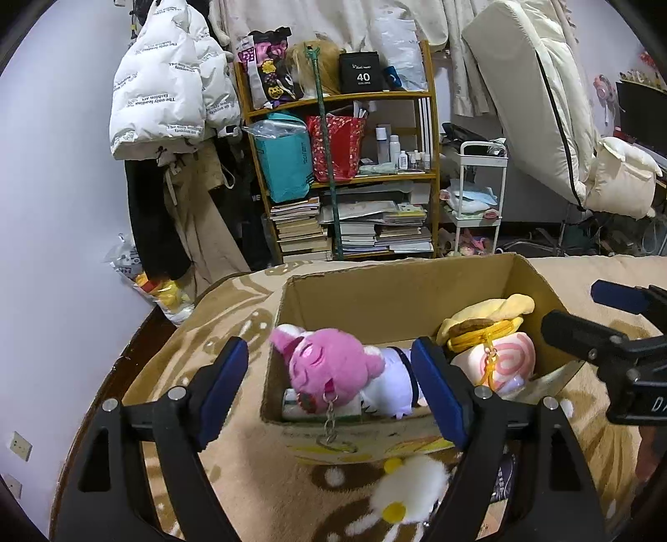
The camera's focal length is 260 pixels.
- the crowded bookshelf at (345, 175) depth (from camera): 89.7 centimetres
- the yellow burger plush at (483, 321) depth (from camera): 19.8 centimetres
- sensor-to-open cardboard box at (399, 292) distance: 24.4 centimetres
- farther from lens, the hanging white jacket at (166, 79) or the surface at (279, 205): the surface at (279, 205)
